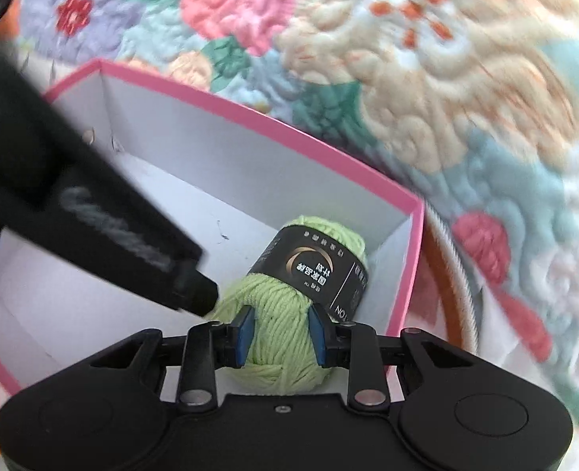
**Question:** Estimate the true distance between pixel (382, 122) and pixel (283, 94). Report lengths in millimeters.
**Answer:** 71

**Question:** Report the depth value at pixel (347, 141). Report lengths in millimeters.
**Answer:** 169

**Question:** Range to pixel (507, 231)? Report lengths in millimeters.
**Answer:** 113

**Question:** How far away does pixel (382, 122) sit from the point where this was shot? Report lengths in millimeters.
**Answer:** 141

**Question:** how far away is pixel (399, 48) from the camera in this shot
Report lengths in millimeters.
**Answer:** 104

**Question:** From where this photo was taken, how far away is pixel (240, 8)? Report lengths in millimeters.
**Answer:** 163

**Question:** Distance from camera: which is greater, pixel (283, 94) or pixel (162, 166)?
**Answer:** pixel (162, 166)

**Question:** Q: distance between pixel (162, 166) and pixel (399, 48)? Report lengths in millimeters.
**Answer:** 226

